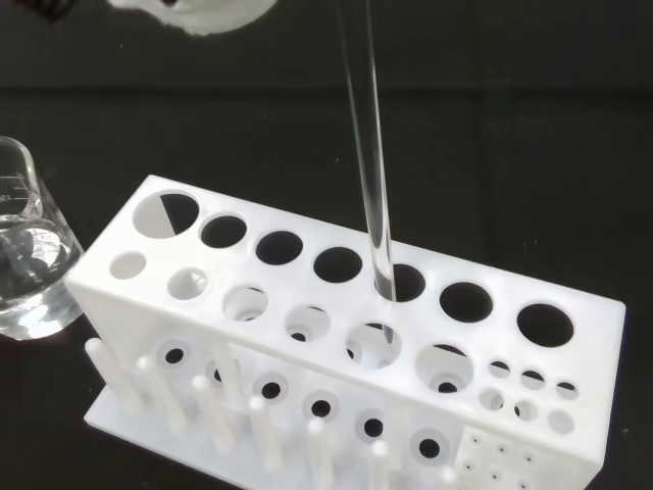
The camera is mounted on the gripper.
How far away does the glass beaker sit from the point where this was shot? 324 mm.
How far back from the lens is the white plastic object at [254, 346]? 252 mm.
